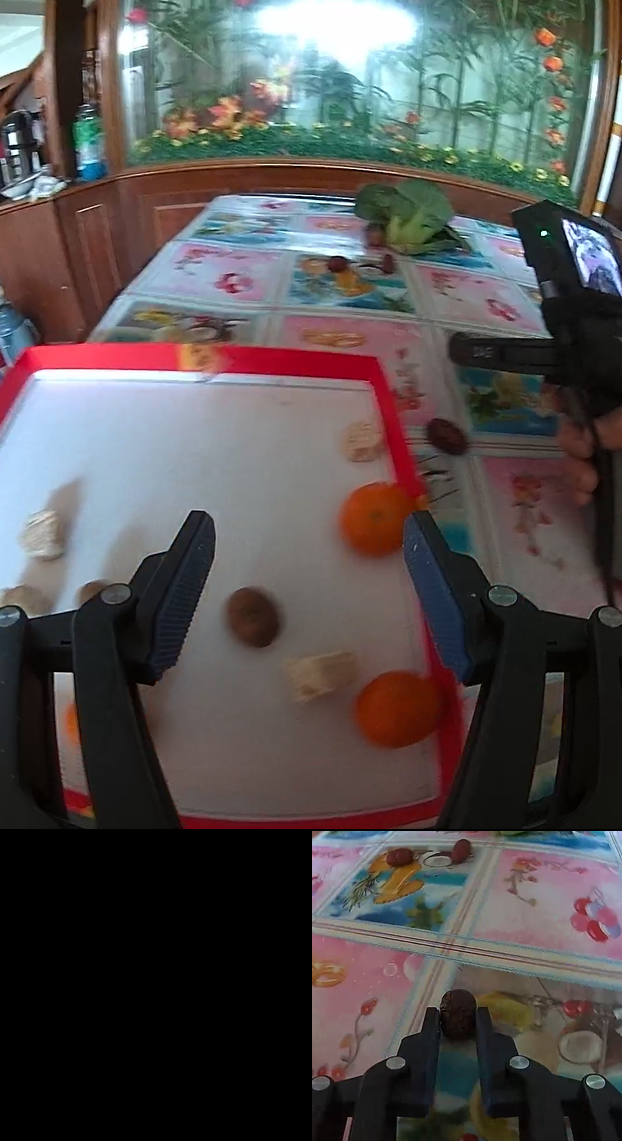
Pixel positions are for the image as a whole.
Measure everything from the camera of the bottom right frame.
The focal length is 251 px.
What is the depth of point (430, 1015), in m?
0.11
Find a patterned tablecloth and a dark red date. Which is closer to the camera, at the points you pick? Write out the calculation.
Patterned tablecloth: at (541, 903), depth ≈ 18.2 cm
Dark red date: at (459, 1021), depth ≈ 11.7 cm
Depths: 11.7 < 18.2
Closer to the camera: dark red date
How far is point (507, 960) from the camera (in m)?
0.15
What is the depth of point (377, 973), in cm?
15.8
